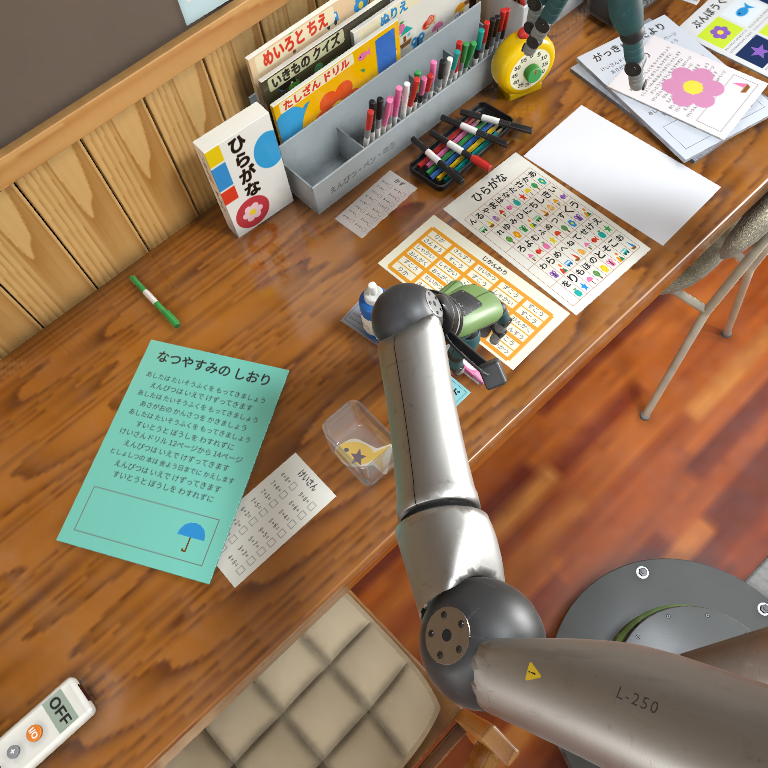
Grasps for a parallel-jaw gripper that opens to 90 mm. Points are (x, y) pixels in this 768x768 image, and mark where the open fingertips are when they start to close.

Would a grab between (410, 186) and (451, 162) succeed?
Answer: Yes

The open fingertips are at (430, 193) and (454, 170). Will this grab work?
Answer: Yes

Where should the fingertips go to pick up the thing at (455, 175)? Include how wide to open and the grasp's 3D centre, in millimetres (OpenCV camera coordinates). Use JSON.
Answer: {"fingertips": [[411, 187], [450, 160]], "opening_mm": 84, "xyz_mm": [76, -340, 1144]}

